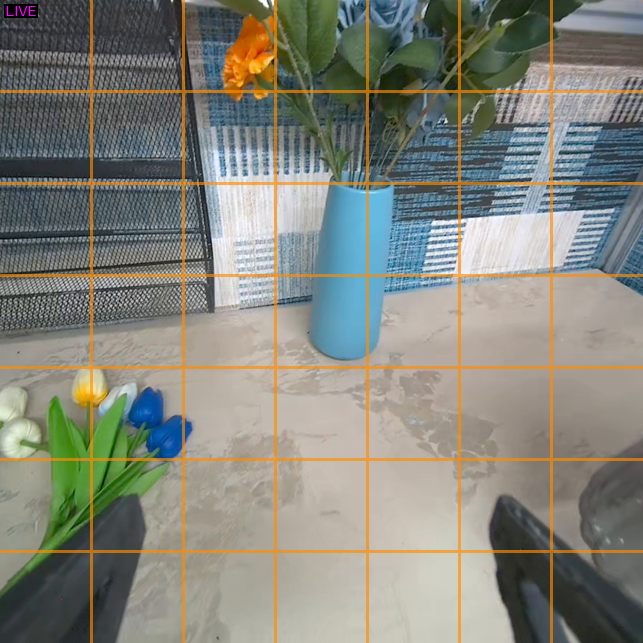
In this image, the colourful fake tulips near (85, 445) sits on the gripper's left.
